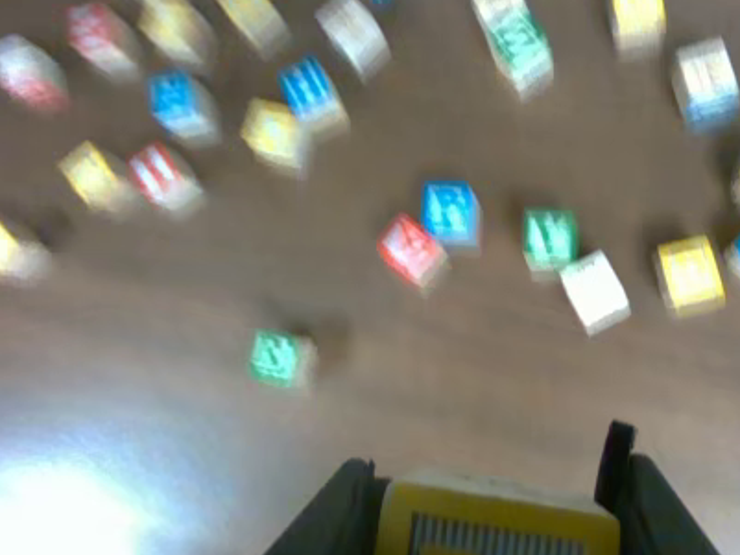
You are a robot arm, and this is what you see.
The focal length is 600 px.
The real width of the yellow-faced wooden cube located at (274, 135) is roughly 5 centimeters.
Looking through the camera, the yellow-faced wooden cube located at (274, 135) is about 42 centimeters away.
